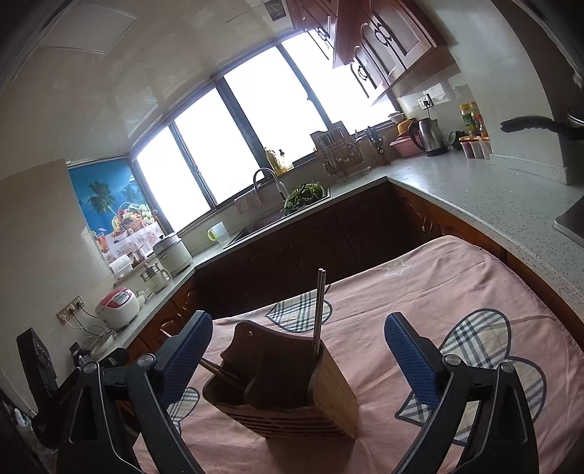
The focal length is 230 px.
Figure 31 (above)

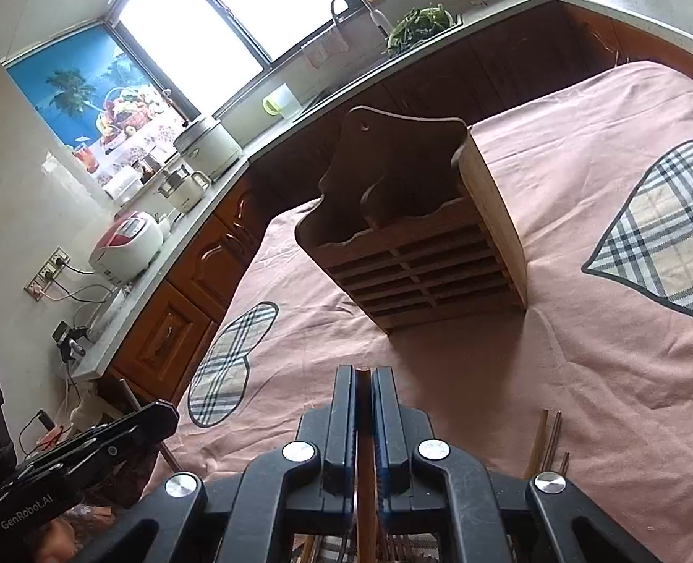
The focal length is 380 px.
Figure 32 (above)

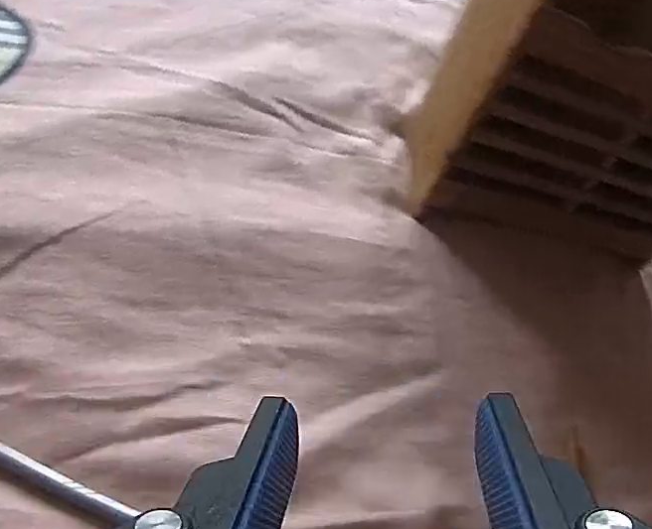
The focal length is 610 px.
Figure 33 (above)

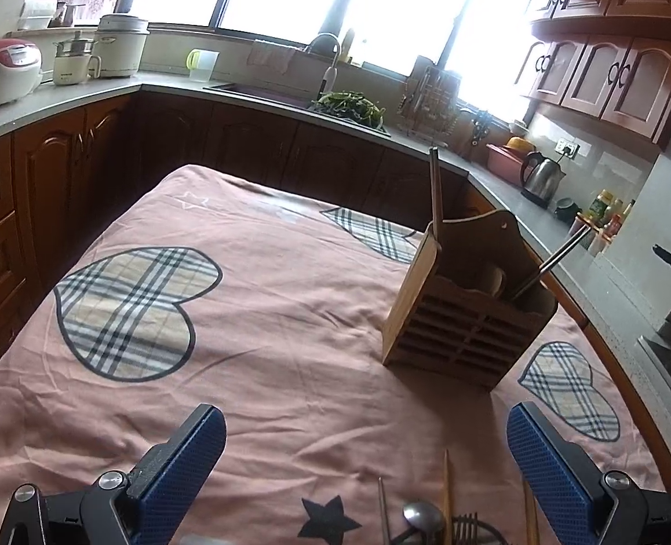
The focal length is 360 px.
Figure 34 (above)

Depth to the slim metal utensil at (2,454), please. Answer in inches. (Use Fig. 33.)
Roughly 6.3 inches.
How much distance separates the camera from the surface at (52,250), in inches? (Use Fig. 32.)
50.6 inches or so.
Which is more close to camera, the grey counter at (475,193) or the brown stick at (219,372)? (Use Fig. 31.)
the brown stick
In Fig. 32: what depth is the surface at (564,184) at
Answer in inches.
It's about 13.3 inches away.
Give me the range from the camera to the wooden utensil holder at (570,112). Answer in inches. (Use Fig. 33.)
The depth is 8.8 inches.
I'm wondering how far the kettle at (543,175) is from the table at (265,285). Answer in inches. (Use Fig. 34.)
Straight line: 57.6 inches.
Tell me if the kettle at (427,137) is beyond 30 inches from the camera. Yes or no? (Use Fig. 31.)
Yes
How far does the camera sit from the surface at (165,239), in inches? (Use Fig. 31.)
I'd say 62.0 inches.
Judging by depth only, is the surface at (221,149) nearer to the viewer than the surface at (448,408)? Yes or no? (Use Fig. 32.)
No
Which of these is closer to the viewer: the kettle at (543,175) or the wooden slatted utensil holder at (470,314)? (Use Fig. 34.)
The wooden slatted utensil holder is nearer the lens.
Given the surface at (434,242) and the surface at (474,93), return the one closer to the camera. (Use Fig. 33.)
The surface at (474,93) is closer to the camera.
